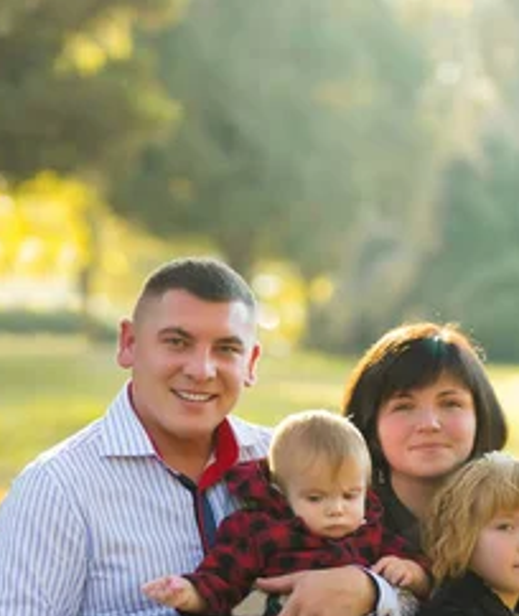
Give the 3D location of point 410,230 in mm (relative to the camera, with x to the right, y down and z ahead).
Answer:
(3055, -1559, 41380)

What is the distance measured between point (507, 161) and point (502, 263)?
287 cm

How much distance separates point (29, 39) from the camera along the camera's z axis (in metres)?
24.6

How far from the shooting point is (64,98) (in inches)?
1055

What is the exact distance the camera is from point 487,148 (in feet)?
143

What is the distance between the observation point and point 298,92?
37.2 m

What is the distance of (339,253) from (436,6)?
20.7m

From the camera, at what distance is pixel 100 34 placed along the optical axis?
2468cm

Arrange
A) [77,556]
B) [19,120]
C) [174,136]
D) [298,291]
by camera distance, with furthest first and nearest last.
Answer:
[298,291]
[174,136]
[19,120]
[77,556]

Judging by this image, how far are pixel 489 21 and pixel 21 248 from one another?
600 inches

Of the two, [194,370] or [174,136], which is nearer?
[194,370]

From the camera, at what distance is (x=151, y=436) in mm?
5070

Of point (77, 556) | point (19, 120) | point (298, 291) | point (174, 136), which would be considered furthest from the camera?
point (298, 291)

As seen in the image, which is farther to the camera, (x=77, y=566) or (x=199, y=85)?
(x=199, y=85)

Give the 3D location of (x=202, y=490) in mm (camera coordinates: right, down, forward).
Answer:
(-143, 454, 5065)

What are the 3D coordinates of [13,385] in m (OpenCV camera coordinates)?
(-3.39, 1.07, 28.03)

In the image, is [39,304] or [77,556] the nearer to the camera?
[77,556]

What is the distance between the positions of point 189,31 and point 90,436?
31485mm

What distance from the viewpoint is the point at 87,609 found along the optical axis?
4965 mm

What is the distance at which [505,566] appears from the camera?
491cm

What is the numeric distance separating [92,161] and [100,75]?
4.13 feet

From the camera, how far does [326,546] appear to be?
4.89 metres

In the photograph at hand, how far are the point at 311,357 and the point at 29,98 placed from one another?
1421 cm
